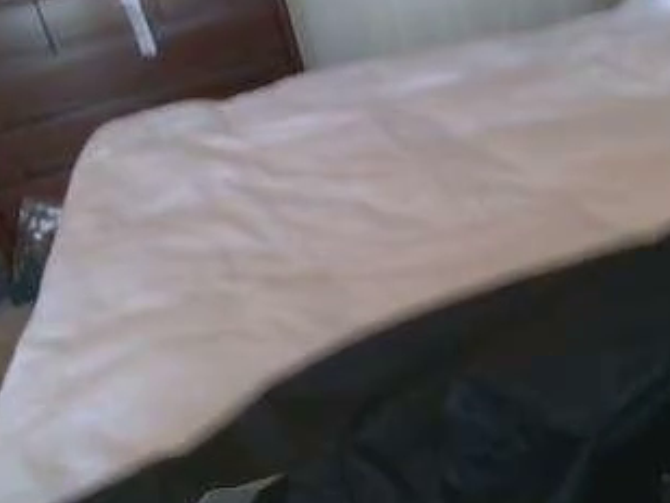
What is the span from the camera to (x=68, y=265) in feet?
3.035

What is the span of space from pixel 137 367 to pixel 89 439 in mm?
76

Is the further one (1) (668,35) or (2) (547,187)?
(1) (668,35)

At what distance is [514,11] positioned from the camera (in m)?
3.643

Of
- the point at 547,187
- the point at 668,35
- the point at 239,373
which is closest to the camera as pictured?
the point at 239,373

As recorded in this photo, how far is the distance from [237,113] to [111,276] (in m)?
0.676

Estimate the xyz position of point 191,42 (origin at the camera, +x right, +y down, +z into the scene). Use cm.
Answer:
(-47.1, -69.9, 297.7)

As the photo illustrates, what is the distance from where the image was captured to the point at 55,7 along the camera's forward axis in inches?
113.17

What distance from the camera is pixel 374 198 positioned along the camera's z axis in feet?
2.888

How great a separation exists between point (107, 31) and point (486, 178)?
7.674 feet

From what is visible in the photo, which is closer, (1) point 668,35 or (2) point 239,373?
(2) point 239,373

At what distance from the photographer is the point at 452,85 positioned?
1.324 meters

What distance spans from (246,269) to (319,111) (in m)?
0.587

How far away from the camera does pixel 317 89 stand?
148.2 cm

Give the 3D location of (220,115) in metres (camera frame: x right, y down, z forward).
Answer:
(-0.191, -0.229, 1.503)

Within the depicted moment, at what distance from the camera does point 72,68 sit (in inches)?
115.76

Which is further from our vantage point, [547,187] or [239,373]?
[547,187]

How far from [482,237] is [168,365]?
0.276 meters

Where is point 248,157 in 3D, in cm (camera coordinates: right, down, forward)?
(-11.3, -12.6, 118.1)

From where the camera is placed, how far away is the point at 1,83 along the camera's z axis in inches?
114.92

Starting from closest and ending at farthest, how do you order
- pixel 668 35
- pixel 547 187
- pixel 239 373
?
1. pixel 239 373
2. pixel 547 187
3. pixel 668 35

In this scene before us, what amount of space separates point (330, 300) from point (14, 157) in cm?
258.6

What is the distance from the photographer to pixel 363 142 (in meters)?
1.093
